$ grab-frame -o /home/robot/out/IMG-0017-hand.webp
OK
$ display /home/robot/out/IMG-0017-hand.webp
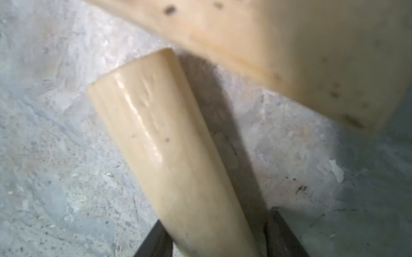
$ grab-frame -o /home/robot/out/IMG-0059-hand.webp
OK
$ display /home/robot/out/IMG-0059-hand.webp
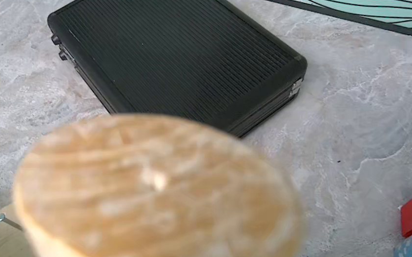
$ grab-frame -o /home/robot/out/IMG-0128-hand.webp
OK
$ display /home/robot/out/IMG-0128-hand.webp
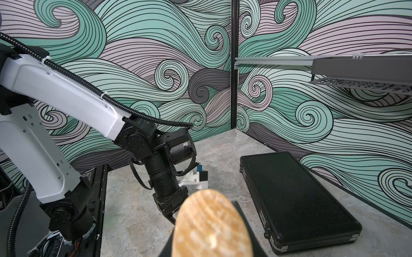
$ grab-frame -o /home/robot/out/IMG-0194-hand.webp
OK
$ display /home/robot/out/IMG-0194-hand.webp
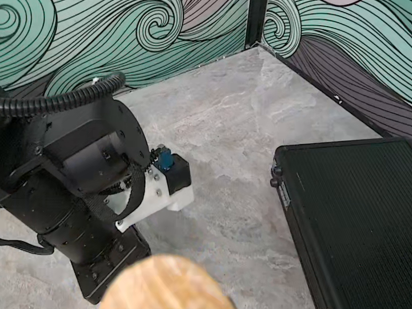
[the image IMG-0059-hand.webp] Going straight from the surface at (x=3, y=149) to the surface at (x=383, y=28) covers 59 cm.
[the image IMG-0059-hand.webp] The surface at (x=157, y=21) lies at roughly 45 cm from the camera.
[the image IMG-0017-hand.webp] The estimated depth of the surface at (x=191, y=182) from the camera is 7 cm.
